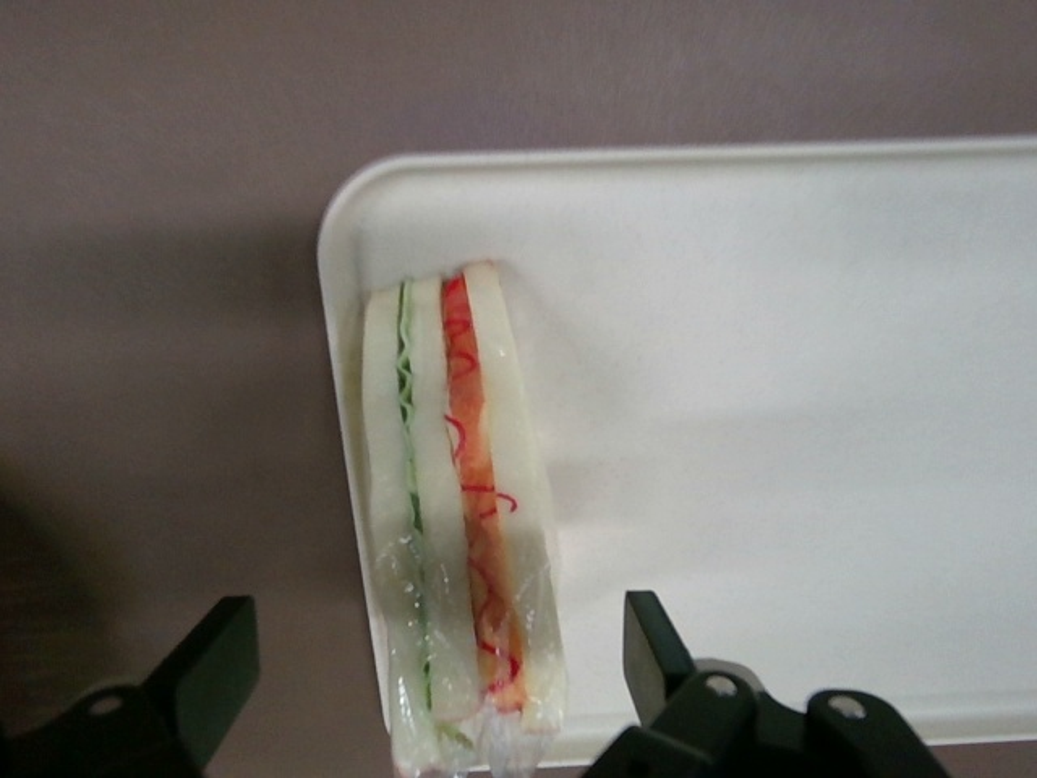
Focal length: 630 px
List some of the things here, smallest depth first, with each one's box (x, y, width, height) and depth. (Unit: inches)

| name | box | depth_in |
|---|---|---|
| wrapped sandwich | [361, 261, 204, 517] | 6.8 |
| white tray | [319, 139, 718, 624] | 9.6 |

